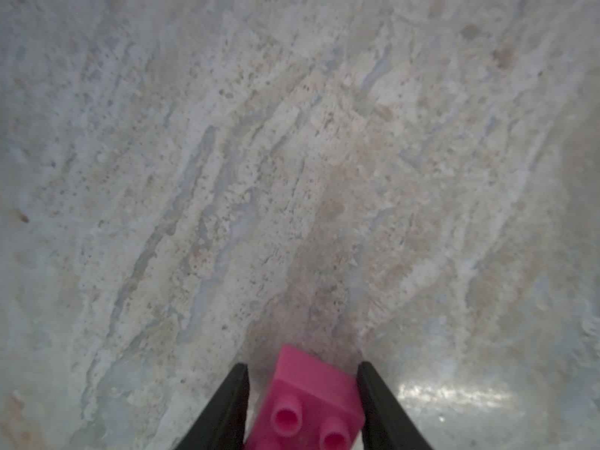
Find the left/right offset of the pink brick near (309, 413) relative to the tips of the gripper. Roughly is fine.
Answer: 2mm to the right
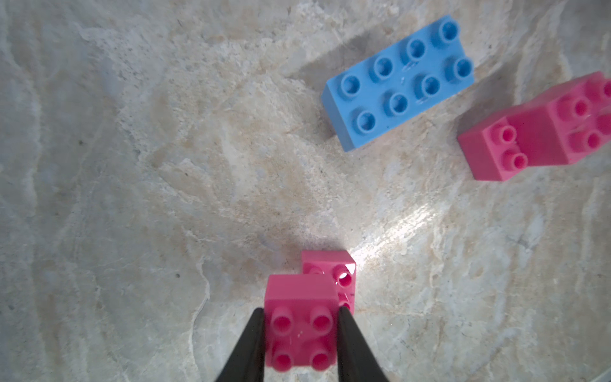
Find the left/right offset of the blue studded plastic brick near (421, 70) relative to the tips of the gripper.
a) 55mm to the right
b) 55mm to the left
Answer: a)
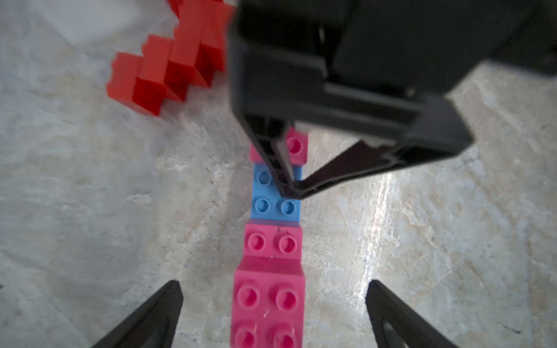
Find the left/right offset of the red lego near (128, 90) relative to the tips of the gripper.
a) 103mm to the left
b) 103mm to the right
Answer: a)
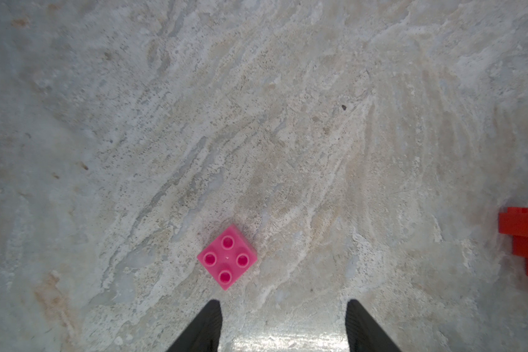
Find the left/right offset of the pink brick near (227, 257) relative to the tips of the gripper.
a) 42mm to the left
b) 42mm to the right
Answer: a)
